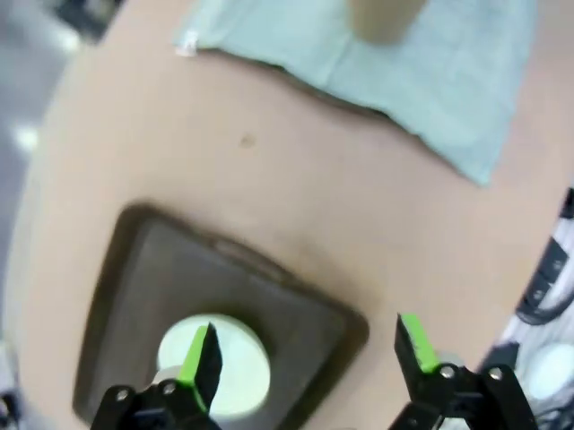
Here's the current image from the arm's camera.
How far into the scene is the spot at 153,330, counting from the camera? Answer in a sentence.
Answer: From where the picture was taken, the spot at 153,330 is about 13.8 inches away.
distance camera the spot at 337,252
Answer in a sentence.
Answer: From the lens, the spot at 337,252 is about 12.8 inches away.
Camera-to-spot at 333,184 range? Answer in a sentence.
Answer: The distance between the lens and the spot at 333,184 is 12.6 inches.
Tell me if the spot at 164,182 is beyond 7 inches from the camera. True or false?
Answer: true
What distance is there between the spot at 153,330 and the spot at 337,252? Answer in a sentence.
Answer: From the spot at 153,330 to the spot at 337,252 it is 9.1 inches.
